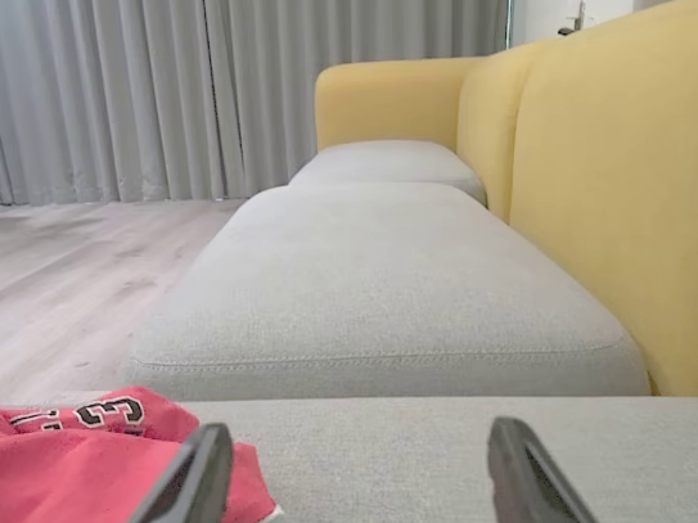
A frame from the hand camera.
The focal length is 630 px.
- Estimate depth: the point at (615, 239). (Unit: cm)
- 83 cm
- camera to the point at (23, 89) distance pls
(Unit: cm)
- 381 cm
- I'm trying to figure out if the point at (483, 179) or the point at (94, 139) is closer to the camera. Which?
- The point at (483, 179)
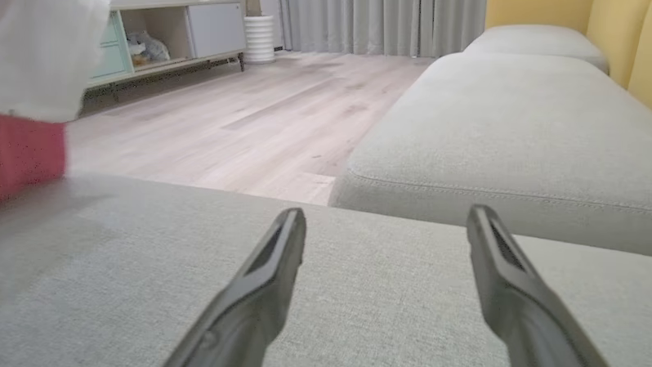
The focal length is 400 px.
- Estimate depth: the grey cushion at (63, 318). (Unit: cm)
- 27 cm
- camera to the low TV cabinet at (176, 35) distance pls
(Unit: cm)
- 272 cm
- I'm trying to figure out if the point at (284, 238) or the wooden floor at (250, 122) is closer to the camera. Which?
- The point at (284, 238)
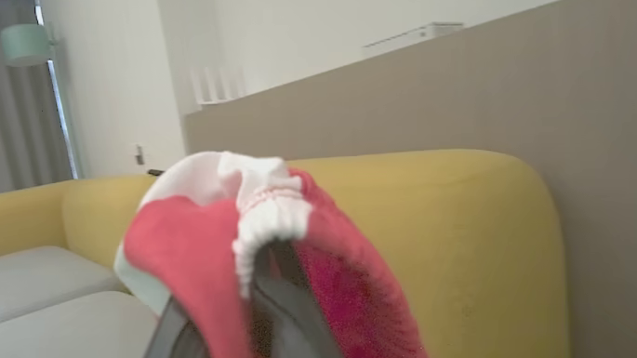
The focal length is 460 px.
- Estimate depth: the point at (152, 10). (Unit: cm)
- 177 cm
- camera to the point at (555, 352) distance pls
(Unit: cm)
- 80 cm
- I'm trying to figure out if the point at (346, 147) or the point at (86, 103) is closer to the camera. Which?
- The point at (346, 147)
